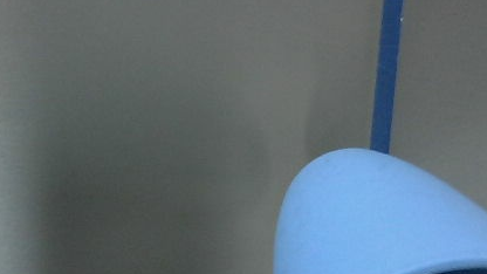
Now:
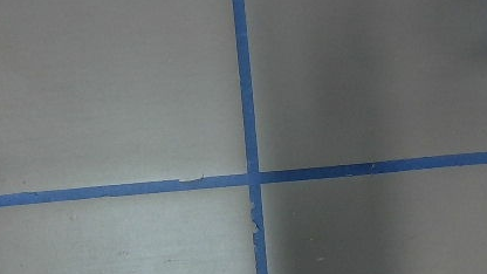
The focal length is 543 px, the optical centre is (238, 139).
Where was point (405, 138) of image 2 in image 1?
out of view
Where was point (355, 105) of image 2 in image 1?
out of view
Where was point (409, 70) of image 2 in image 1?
[158, 239]
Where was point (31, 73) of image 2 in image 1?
out of view
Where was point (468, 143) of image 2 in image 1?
out of view
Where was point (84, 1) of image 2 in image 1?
out of view
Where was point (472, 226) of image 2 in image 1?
out of view
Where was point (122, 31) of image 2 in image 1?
out of view
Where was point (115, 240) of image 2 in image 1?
out of view
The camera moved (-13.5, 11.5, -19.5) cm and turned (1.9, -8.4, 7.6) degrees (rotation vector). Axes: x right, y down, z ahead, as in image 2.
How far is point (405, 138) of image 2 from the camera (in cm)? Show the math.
Match in image 1: out of view, so can't triangulate
Depth by eye ≈ 45.7 cm
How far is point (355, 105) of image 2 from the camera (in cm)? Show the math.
Match in image 1: out of view, so can't triangulate
Depth by eye ≈ 45.7 cm
